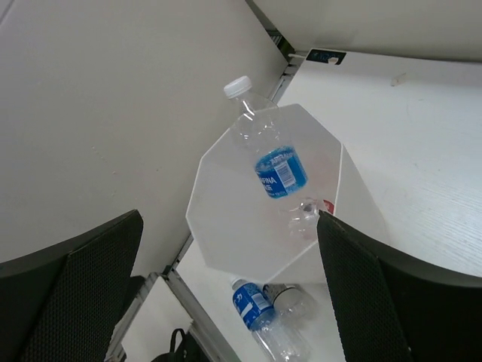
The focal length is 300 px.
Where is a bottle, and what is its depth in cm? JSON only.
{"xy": [258, 130], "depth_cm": 38.9}
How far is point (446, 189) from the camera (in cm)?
46.9
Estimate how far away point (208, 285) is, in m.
0.713
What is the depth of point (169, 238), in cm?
85.2
